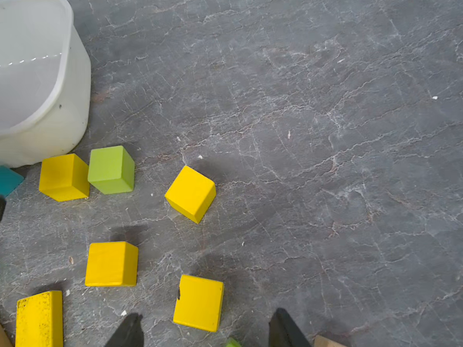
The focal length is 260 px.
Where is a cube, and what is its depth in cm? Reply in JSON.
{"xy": [111, 259], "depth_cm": 19.9}
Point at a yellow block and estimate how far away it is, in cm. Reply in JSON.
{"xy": [39, 342], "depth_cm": 19.7}
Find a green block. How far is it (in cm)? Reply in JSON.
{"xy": [111, 162], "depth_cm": 22.9}
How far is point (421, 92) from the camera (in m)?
0.251
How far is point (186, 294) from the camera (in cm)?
18.3
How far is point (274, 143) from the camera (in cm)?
24.9
